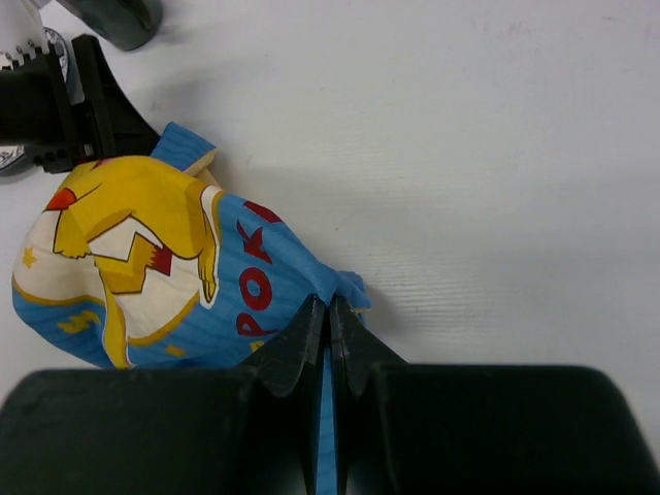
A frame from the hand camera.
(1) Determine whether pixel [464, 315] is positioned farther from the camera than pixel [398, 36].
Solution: No.
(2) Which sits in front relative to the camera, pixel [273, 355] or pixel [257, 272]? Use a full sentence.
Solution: Of the two, pixel [273, 355] and pixel [257, 272], the one nearest the camera is pixel [273, 355].
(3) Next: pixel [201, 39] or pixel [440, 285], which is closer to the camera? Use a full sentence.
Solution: Of pixel [201, 39] and pixel [440, 285], the camera is closer to pixel [440, 285].
